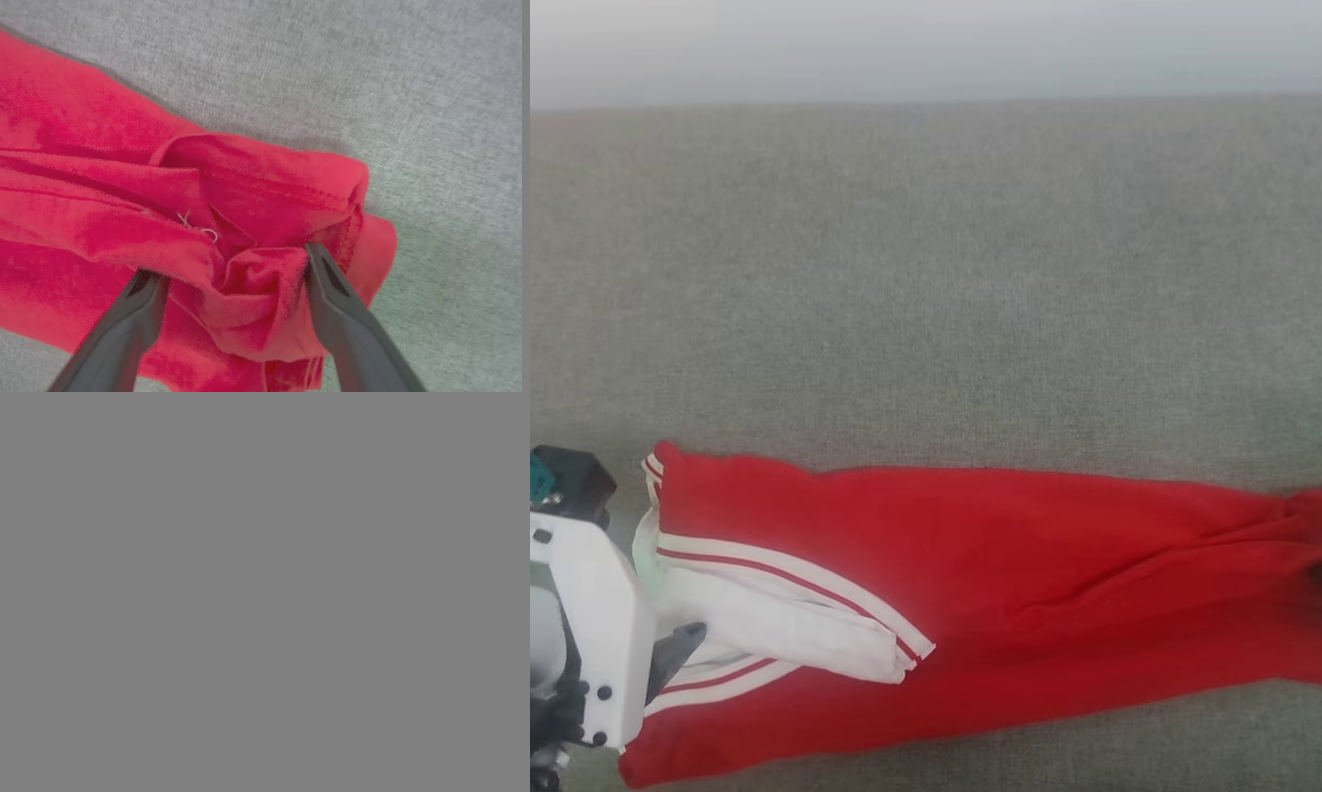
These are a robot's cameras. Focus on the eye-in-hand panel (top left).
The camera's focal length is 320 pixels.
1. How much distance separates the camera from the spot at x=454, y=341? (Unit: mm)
The camera sees the spot at x=454, y=341 at a depth of 130 millimeters.
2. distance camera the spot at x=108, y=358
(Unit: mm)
The depth of the spot at x=108, y=358 is 63 millimeters.
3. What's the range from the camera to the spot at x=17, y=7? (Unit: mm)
Relative to the camera, the spot at x=17, y=7 sits at a depth of 119 millimeters.
